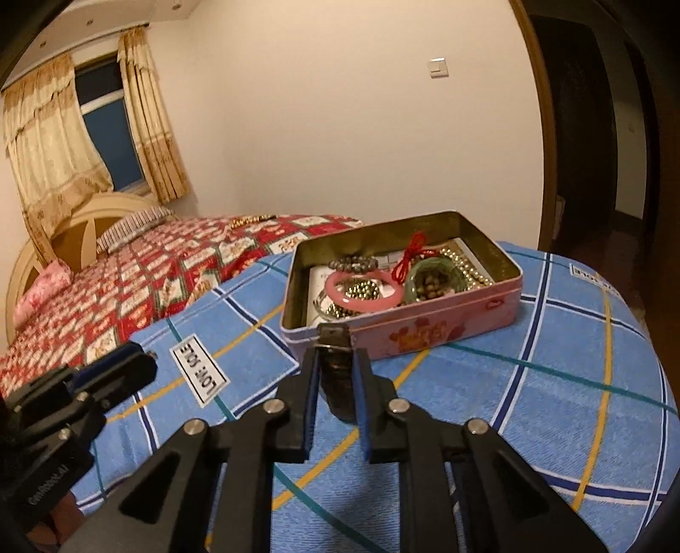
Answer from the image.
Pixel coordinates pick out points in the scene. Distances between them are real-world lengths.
> How far from pixel [307, 123] is pixel [294, 176]?
A string stretched from pixel [294, 176] to pixel [307, 123] would measure 1.3 feet.
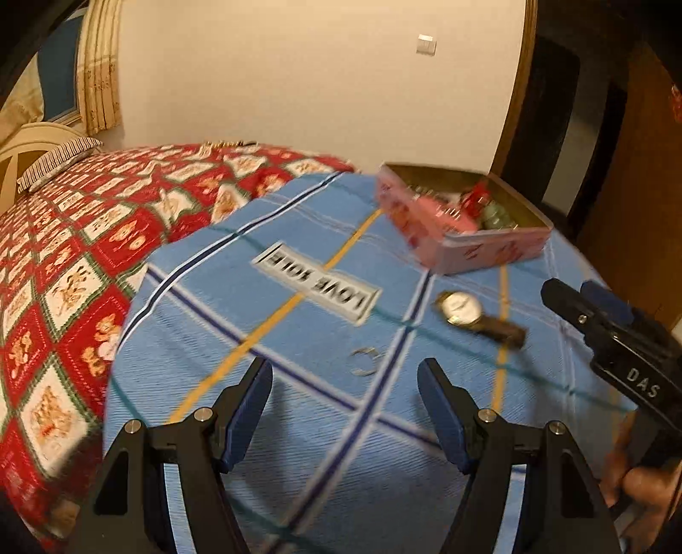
> How far from pixel [169, 174] is pixel [390, 408]?
A string stretched from pixel [390, 408] to pixel [169, 174] would measure 1.6 feet.
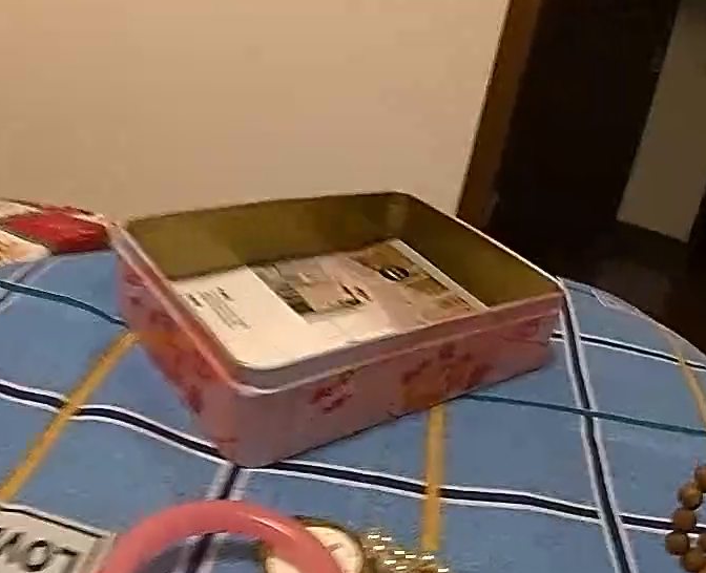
> How far from pixel [557, 198] is pixel [281, 88]?
A string stretched from pixel [281, 88] to pixel [557, 198] would measure 6.6 feet.
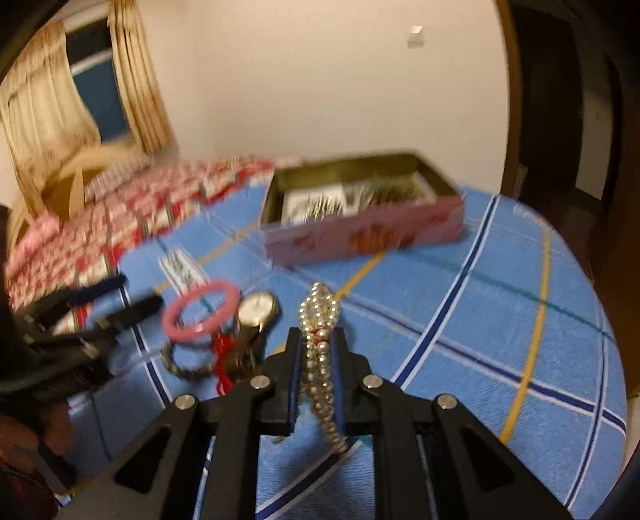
> How far from pixel [397, 379] is pixel [330, 105]?
A string stretched from pixel [330, 105] to pixel [397, 379] would measure 4.8 feet.
